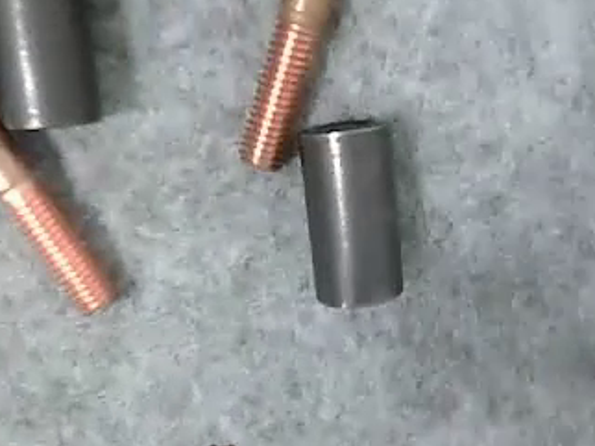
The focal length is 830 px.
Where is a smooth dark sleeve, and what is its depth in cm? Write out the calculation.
Pixel: (352, 213)
Edge pixels: (342, 121), (363, 306)
Apparent span = √((363 - 342)² + (306 - 121)²) = 186 px
Actual span ≈ 3.6 cm
Depth = focal length × actual span / apparent span = 830 × 3.6 / 186 = 16.1 cm
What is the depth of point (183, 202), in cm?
17.2
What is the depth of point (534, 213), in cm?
17.6
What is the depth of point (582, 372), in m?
0.188
